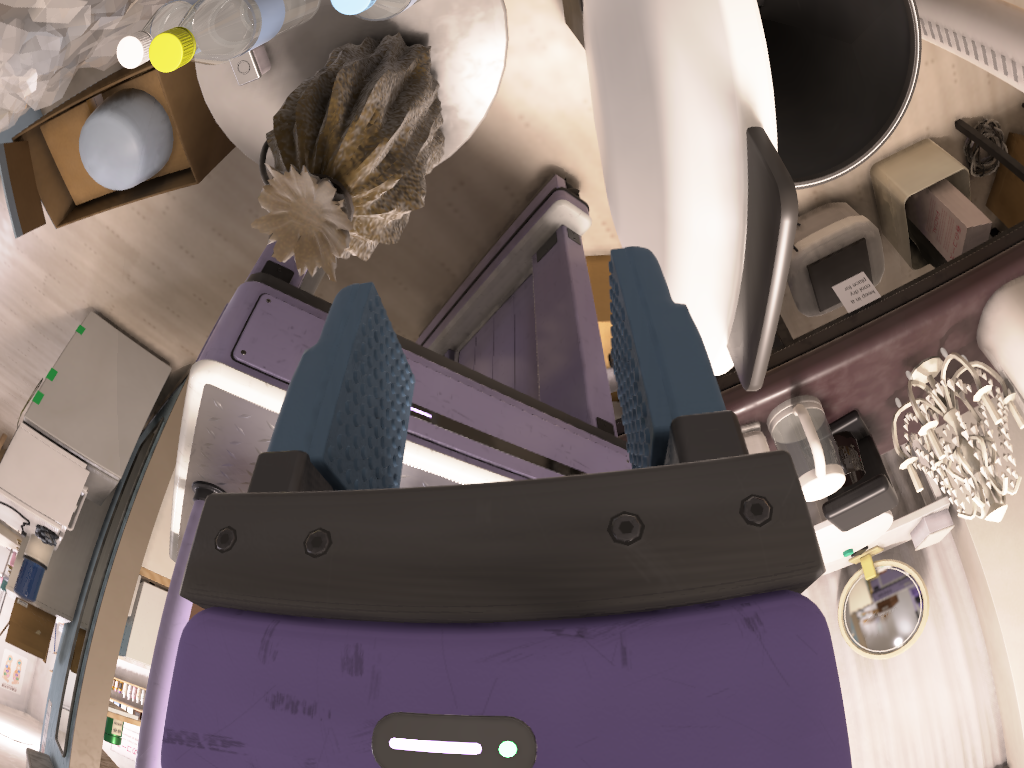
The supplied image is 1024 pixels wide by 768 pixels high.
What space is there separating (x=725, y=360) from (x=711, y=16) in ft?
0.378

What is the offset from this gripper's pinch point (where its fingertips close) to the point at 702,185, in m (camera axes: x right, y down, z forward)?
(0.054, -0.036, -0.010)

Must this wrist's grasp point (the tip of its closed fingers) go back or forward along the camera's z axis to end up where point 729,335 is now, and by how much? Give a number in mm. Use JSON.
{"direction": "forward", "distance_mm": 21}

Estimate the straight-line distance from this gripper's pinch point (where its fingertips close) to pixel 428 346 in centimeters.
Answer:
134.2

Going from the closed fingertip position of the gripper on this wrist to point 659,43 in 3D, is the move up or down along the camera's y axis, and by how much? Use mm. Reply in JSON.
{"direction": "up", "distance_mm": 75}

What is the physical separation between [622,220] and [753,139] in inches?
3.77

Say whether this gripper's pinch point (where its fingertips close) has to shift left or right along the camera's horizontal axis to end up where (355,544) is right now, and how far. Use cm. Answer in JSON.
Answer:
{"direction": "left", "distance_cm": 1.9}

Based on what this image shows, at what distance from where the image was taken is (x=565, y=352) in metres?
0.881

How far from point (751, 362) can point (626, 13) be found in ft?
0.365

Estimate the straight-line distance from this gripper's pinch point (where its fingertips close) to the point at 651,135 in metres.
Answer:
0.072

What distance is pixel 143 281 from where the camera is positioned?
141.6cm

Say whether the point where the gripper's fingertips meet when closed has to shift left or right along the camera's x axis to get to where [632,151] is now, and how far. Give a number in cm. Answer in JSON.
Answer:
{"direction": "right", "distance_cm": 4.3}

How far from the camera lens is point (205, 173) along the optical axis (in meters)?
0.769

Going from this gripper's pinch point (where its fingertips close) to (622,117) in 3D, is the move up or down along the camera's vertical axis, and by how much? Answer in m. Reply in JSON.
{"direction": "up", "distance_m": 0.073}

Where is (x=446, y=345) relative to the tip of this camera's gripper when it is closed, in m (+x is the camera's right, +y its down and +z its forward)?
(-0.182, -0.092, 1.279)

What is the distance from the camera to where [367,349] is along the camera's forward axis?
11.1 cm

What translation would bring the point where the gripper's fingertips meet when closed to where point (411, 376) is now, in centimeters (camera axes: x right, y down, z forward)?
(-2.6, 1.4, 1.2)

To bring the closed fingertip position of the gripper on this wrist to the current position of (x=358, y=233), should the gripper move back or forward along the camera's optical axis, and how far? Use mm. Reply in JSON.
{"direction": "forward", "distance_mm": 255}

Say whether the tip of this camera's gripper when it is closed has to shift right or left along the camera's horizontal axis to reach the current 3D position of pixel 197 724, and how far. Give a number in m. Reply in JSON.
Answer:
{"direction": "left", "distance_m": 0.040}

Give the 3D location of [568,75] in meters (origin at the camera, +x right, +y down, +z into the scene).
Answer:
(0.131, -0.717, 1.013)
